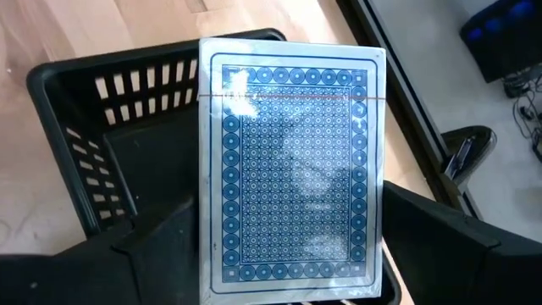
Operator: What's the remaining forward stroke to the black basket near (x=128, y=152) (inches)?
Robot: 1.9
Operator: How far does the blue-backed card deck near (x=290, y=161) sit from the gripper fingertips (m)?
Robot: 0.019
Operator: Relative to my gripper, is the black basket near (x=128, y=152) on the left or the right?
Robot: left
